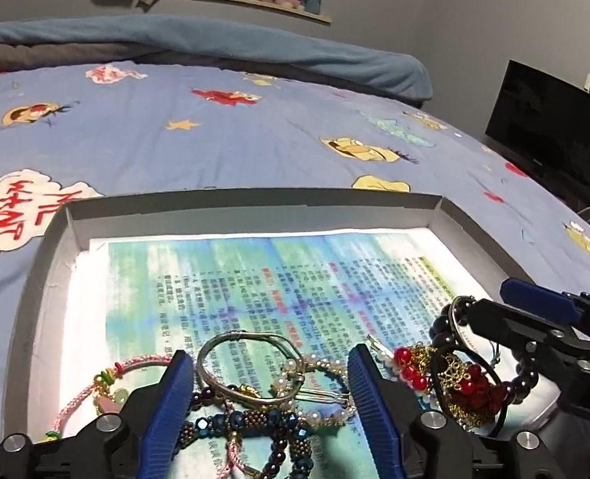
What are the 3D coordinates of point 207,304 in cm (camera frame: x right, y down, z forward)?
(-4.6, 3.4, 17.2)

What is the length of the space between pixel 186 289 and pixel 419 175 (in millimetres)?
368

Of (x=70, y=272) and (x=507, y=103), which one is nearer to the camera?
(x=70, y=272)

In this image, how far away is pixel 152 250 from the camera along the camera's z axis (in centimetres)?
19.4

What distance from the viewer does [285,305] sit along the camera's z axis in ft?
0.604

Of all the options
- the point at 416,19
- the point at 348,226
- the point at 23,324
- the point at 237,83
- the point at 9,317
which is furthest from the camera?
the point at 416,19

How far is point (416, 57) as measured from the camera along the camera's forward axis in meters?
2.135

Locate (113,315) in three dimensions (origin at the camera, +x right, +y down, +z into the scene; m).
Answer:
(-0.090, 0.037, 0.149)

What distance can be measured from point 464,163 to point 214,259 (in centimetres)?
56.3

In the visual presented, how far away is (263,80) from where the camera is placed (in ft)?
2.707

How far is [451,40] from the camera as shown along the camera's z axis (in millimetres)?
1818

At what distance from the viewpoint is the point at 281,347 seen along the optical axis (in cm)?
15.8

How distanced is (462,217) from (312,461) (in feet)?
0.754

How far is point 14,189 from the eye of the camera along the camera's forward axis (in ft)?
0.685

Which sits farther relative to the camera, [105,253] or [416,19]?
[416,19]

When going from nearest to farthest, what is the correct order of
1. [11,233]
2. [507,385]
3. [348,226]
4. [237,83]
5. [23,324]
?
[23,324] < [507,385] < [11,233] < [348,226] < [237,83]

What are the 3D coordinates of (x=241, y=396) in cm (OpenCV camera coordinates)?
(-2.1, 6.3, 12.5)

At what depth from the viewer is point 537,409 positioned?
0.148 metres

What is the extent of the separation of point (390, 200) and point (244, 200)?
118 millimetres

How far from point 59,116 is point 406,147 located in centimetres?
55.0

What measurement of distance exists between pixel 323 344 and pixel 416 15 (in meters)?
2.729

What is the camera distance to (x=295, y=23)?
6.280ft
